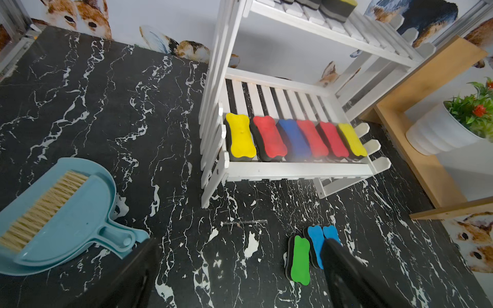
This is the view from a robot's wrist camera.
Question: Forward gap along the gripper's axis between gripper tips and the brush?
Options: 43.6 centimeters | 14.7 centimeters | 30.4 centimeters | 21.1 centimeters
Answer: 14.7 centimeters

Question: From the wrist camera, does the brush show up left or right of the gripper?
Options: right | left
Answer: left

